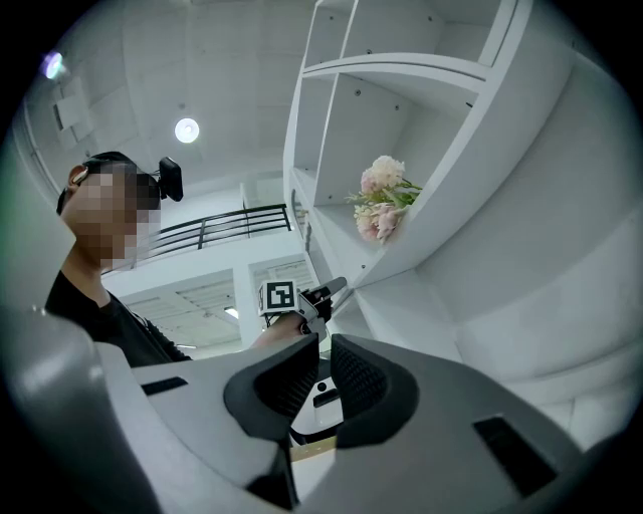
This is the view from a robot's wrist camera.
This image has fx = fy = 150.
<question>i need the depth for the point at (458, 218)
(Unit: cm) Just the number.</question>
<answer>22.4</answer>
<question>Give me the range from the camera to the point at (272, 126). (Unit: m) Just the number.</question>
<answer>2.691</answer>
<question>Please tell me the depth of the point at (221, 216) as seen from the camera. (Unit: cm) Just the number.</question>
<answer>258.0</answer>
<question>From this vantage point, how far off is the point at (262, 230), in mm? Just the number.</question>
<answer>2603</answer>
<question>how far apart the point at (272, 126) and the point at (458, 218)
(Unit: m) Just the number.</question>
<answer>4.079</answer>
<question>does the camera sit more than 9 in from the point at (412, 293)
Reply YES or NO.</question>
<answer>YES</answer>
